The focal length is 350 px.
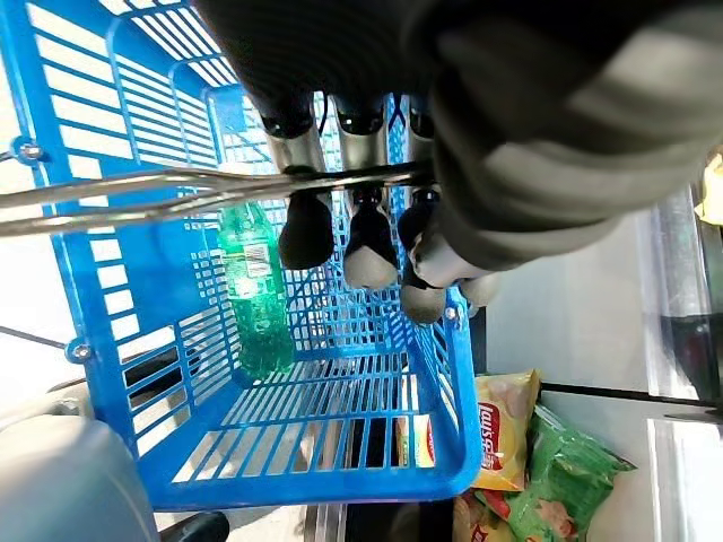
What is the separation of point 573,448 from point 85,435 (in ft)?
2.001

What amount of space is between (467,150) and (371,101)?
0.161ft

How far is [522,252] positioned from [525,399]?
0.580 metres

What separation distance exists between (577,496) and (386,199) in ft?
1.943

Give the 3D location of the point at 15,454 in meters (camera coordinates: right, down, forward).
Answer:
(-0.171, 0.079, 0.168)

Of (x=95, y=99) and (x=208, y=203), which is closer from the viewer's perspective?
(x=208, y=203)

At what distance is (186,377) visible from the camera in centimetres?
32.2

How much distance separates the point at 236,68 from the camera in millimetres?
78

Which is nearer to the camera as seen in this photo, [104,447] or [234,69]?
[234,69]

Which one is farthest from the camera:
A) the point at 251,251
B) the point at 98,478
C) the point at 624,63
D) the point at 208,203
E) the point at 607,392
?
the point at 607,392

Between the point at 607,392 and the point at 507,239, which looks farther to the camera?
the point at 607,392

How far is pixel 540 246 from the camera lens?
0.242 ft

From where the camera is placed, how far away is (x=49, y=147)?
0.703ft

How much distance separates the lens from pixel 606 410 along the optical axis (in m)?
0.559

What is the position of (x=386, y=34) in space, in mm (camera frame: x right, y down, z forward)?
(3, -45, 62)

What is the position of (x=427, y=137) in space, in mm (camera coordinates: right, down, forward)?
(20, -52, 120)

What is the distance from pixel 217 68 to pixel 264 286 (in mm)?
229

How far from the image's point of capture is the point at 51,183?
0.693ft

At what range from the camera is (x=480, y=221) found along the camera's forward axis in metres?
0.072

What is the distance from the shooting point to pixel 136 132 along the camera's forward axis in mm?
290

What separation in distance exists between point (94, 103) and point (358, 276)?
0.262 m

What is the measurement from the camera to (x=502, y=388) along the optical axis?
58.1 centimetres

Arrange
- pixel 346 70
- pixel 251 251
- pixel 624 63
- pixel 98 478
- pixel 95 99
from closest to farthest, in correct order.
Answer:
1. pixel 624 63
2. pixel 346 70
3. pixel 98 478
4. pixel 95 99
5. pixel 251 251
